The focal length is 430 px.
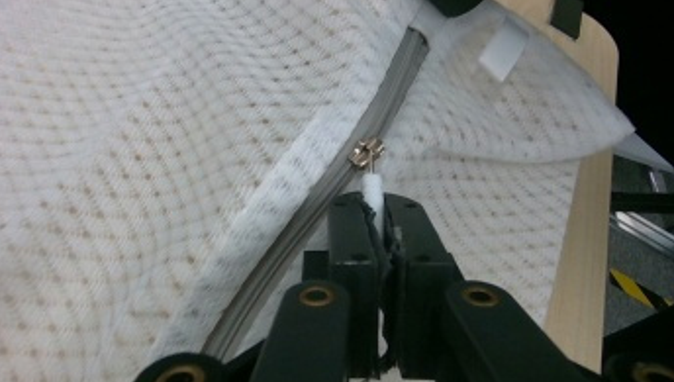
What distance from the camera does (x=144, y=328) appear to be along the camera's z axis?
11.3 centimetres

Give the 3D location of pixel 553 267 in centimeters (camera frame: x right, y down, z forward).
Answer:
(8.9, 3.1, 17.3)

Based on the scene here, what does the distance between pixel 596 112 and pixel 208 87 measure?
0.588ft

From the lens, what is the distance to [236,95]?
16.1cm

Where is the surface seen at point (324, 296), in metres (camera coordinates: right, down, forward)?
(-0.002, 0.018, 0.072)

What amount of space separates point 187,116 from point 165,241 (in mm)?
49

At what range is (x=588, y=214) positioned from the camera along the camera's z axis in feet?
0.66

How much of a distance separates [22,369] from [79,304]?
20mm

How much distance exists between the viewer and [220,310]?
10.8 cm

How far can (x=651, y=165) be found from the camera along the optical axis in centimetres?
118.9

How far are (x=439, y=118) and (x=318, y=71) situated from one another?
5.5cm

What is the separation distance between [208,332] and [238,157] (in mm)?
59

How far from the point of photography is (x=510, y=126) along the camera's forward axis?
198 mm

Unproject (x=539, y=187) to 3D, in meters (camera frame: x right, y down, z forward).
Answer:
(0.092, -0.002, 0.193)

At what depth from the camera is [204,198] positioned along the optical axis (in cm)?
14.0

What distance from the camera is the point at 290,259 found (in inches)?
4.89

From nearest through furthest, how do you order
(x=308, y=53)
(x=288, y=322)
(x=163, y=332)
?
(x=288, y=322) → (x=163, y=332) → (x=308, y=53)

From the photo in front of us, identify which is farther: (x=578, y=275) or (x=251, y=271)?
(x=578, y=275)

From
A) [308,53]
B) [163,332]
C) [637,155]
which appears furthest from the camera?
[637,155]

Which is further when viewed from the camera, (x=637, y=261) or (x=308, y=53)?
(x=637, y=261)

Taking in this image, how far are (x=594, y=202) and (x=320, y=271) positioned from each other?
0.571 feet

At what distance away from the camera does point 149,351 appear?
10.9 centimetres

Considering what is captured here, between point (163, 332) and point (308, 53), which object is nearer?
point (163, 332)
